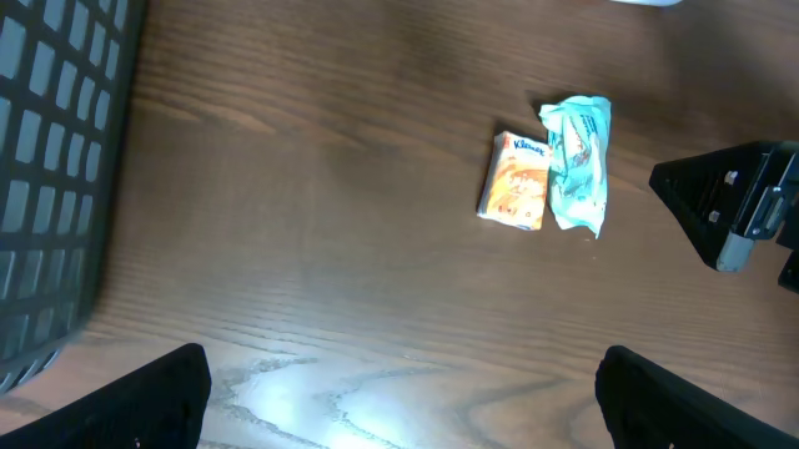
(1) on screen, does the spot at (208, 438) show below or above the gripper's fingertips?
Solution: In the frame, the spot at (208, 438) is below the gripper's fingertips.
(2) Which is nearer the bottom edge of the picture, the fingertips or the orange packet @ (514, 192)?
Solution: The fingertips are nearer the bottom of the picture than the orange packet @ (514, 192).
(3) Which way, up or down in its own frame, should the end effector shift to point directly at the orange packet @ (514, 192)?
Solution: The gripper should go down.
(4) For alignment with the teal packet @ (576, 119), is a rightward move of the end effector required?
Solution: Yep.
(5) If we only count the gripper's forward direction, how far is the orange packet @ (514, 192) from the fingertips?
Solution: About 24.1cm.
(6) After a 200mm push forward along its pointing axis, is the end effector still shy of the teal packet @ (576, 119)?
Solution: Yep.
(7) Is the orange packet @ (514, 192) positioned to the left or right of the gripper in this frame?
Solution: Right, no doubt.
